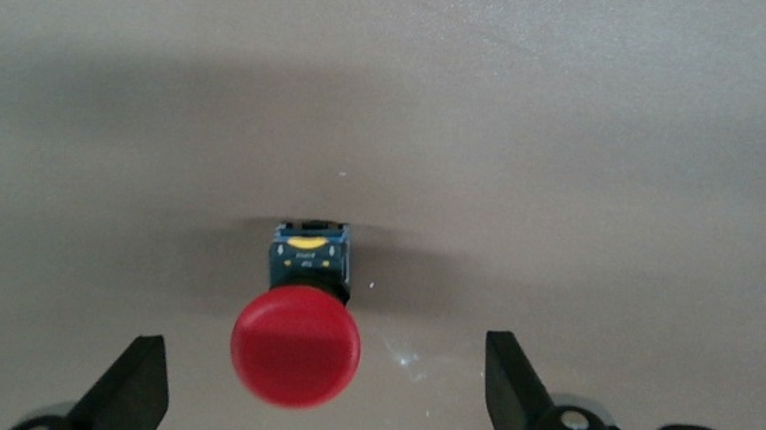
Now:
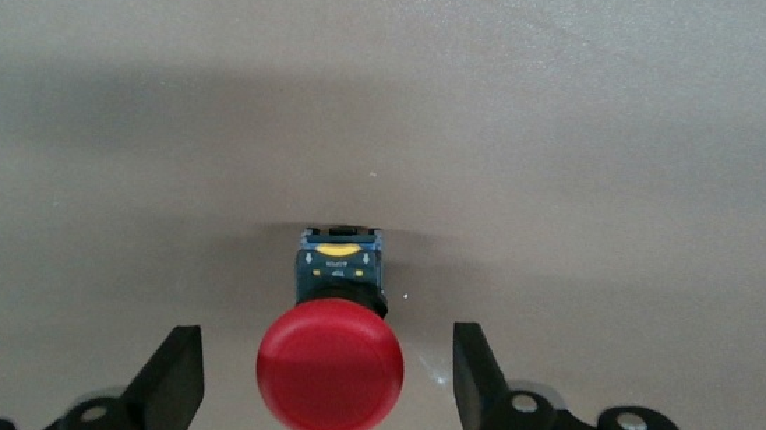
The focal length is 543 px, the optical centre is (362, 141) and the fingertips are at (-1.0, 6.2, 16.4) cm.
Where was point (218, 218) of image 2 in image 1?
[199, 211]
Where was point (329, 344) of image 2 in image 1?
[296, 325]
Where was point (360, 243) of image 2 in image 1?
[328, 237]
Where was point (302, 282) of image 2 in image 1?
[274, 271]
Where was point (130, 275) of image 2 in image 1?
[116, 263]
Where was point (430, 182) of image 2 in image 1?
[396, 181]
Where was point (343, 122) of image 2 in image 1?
[316, 125]
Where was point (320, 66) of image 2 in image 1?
[294, 74]
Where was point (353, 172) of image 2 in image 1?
[325, 171]
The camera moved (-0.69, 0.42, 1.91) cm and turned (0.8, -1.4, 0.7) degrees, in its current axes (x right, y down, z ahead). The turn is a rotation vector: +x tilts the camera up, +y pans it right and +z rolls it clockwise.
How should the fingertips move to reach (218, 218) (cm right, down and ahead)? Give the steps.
Same point in image 1: (199, 211)
Lens distortion: small
With the camera's turn undone = (199, 211) rotated by (-0.8, 1.4, -0.7) degrees = (214, 220)
Disparity in x = 214 - 218 = -4 px, too small to triangulate
Depth by eye ≈ 21.0 cm
Right of the camera = (x - centre x) · depth / focal length = (218 - 362) · 21.0 / 543 = -5.6 cm
Down from the camera = (y - centre y) · depth / focal length = (218 - 141) · 21.0 / 543 = 3.0 cm
Offset = (right, down, depth) - fingertips = (-5.6, 3.0, 21.0) - (-1.0, 6.2, 16.4) = (-4.6, -3.2, 4.6) cm
Would the fingertips close on that exact spot? no
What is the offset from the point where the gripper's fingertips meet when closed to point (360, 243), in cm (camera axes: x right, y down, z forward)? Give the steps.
Same point in image 1: (328, 237)
Lens distortion: small
With the camera's turn undone = (328, 237) rotated by (-0.8, 1.4, -0.7) degrees = (342, 245)
Disparity in x = 342 - 360 = -18 px
Pixels from centre = 342 - 362 = -20 px
Depth = (focal length · move right - pixels from centre · move ahead) / disparity = (543 · (-0.69) - (-20) · 1.91) / (-18) = (-374.67 - (-38.2)) / (-18) = -336.47 / (-18) = 18.7 cm
Right of the camera = (x - centre x) · depth / focal length = (360 - 362) · 18.7 / 543 = -0.1 cm
Down from the camera = (y - centre y) · depth / focal length = (243 - 141) · 18.7 / 543 = 3.5 cm
Offset = (right, down, depth) - fingertips = (-0.1, 3.5, 18.7) - (-1.0, 6.2, 16.4) = (0.9, -2.7, 2.3) cm
Would the fingertips close on that exact spot? no
